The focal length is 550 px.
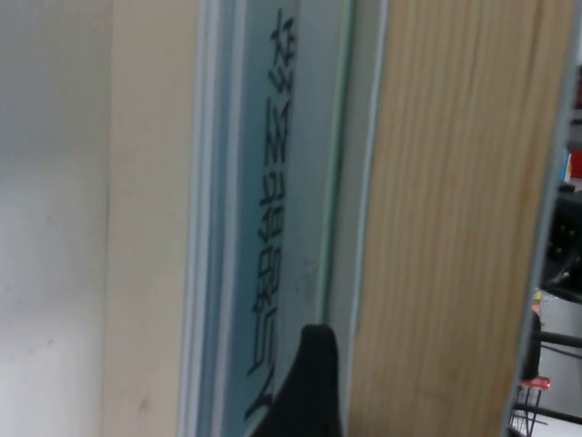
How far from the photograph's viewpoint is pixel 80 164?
0.477ft

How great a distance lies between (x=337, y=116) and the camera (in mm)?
149

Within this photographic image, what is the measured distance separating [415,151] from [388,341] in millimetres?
32

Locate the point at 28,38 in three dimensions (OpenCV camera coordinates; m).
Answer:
(-0.059, -0.043, 0.126)

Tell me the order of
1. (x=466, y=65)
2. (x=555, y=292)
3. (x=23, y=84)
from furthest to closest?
1. (x=555, y=292)
2. (x=23, y=84)
3. (x=466, y=65)

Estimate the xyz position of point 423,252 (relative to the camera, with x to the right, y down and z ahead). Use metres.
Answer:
(0.022, 0.004, 0.089)

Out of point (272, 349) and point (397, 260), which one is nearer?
point (397, 260)

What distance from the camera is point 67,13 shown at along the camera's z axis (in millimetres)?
135

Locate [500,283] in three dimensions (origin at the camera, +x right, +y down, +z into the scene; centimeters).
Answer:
(3.3, 0.9, 8.5)

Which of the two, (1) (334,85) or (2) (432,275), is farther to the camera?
(1) (334,85)

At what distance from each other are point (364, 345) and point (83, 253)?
89 mm

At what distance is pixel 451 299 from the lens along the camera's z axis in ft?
0.29

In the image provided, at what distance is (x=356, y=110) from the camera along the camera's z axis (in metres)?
0.15

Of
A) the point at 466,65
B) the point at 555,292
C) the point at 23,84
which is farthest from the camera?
the point at 555,292

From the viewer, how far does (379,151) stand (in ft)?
0.29

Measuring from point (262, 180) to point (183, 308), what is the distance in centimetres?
3.9

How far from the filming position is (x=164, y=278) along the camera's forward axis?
146 mm

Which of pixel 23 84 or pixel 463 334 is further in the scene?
pixel 23 84

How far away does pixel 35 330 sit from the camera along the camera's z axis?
0.455 ft

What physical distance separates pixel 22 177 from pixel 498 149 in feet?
0.34

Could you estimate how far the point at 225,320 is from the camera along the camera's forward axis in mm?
141

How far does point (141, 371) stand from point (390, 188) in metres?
0.10

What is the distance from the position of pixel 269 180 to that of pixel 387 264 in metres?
0.06
